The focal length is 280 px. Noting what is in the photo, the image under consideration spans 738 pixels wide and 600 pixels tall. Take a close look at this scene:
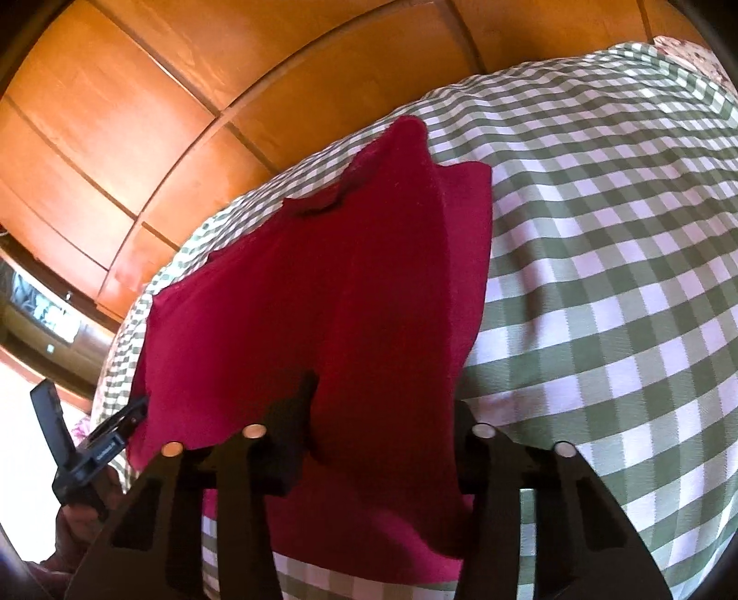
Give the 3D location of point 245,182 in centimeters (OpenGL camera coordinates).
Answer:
(-23.1, 23.3, -46.9)

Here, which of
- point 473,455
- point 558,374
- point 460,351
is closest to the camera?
point 473,455

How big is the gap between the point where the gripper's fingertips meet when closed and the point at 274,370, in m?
0.067

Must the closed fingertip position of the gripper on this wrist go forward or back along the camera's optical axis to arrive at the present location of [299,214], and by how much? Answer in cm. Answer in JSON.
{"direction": "forward", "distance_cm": 9.9}

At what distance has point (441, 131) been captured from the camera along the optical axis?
0.700 feet

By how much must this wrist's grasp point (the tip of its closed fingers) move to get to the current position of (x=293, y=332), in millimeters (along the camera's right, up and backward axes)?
(-46, 21, -39)

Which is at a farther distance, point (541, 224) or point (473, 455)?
point (541, 224)

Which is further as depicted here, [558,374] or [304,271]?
[304,271]

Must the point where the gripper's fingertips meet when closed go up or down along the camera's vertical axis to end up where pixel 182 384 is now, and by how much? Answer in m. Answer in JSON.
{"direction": "down", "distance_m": 0.033}

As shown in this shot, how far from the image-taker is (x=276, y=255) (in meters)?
0.213

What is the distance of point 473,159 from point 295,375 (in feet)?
0.613

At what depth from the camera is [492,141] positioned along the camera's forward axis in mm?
174

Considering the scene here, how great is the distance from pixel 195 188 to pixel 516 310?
594 millimetres

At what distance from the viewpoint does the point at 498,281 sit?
13.0 cm

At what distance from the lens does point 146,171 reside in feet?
1.343

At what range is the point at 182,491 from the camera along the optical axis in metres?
0.052

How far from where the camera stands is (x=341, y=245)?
173 millimetres

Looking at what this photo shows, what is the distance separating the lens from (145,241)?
0.585 metres

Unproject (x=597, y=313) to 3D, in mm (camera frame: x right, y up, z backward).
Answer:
(99, -3, -94)

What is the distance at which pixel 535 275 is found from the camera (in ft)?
0.389

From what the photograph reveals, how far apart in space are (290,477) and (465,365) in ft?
0.282

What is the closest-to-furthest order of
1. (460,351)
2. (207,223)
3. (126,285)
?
1. (460,351)
2. (207,223)
3. (126,285)

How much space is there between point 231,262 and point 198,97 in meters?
0.323

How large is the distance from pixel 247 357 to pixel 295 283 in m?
0.061

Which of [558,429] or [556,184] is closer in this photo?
[558,429]

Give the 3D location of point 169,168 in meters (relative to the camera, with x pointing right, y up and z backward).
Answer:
(-0.393, 0.272, -0.416)

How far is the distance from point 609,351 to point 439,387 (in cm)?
7.5
